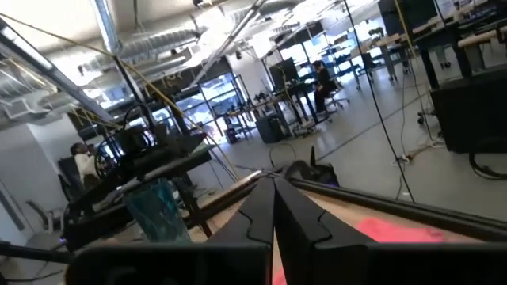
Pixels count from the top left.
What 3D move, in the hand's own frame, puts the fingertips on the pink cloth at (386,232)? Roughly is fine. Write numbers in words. right by two hundred two millimetres, down by two hundred fifteen millimetres, forward by two hundred thirty-two millimetres
